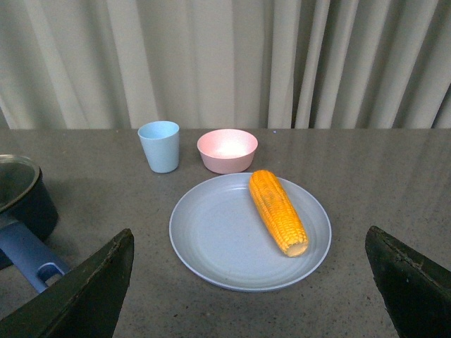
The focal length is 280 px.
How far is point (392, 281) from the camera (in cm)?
8.6
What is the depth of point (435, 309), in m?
0.071
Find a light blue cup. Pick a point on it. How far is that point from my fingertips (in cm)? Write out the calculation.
Where the fingertips would meet: pixel (247, 235), depth: about 10.0 cm
Light blue cup: pixel (165, 151), depth: about 52.0 cm
Forward = object depth - fingertip depth = 52.0 - 10.0 = 42.0 cm
Right of the fingertips: about -12.0 cm
Down from the fingertips: about -6.1 cm
Total distance = sqrt(forward^2 + right^2 + down^2) = sqrt(42.0^2 + (-12.0)^2 + (-6.1)^2) = 44.1 cm
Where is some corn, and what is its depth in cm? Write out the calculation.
Location: (277, 213)
Edge pixels: (263, 220), (292, 205)
Span in pixels = sqrt((292 - 263)^2 + (220 - 205)^2) = 33 px
Real span: about 4.5 cm
Depth = focal length * real span / span in pixels = 280 * 4.5 / 33 = 38.2 cm
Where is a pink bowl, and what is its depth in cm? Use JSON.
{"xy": [227, 149], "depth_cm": 60.8}
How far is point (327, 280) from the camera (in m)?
0.349
